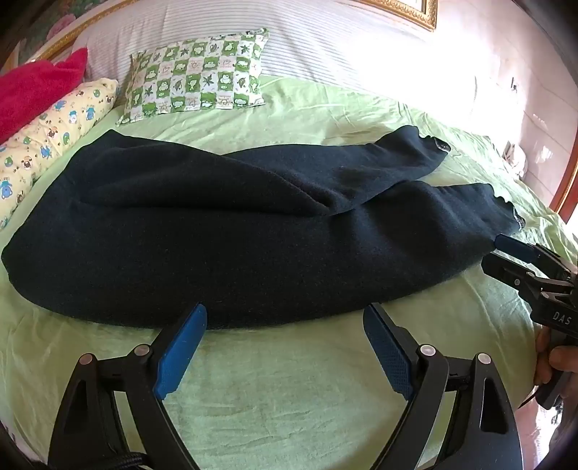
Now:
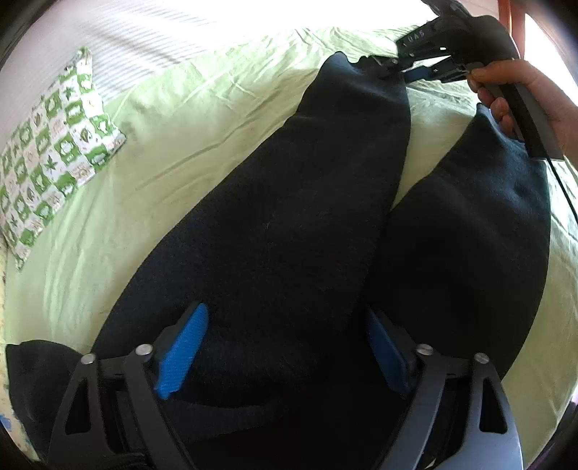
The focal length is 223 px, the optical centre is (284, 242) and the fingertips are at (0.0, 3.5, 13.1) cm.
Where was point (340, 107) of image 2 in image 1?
[397, 150]
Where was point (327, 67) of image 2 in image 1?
[401, 130]
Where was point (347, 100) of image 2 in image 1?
[403, 148]
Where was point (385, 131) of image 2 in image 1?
[415, 166]
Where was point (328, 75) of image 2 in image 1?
[400, 134]
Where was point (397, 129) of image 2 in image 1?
[422, 168]
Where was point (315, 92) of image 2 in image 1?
[388, 138]
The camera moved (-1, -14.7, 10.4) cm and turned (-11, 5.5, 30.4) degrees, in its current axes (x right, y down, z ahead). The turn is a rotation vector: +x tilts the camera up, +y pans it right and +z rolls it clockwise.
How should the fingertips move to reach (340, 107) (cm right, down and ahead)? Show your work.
In image 1: (397, 150)
Lens distortion: too large to triangulate
Depth by eye ≈ 17.7 cm
Right of the camera ≈ 5.3 cm
Down from the camera ≈ -12.7 cm
Offset = (right, down, depth) − fingertips = (5.3, -12.7, 17.7) − (0.0, 3.5, 13.1) = (5.3, -16.2, 4.6) cm
Would the fingertips close on that exact spot? no
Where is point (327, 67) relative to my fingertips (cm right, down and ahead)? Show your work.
In image 1: (401, 130)
Lens distortion: too large to triangulate
Depth by eye ≈ 18.9 cm
Right of the camera ≈ 4.8 cm
Down from the camera ≈ -19.5 cm
Offset = (right, down, depth) − fingertips = (4.8, -19.5, 18.9) − (0.0, 3.5, 13.1) = (4.8, -23.0, 5.8) cm
Would the fingertips close on that exact spot? no
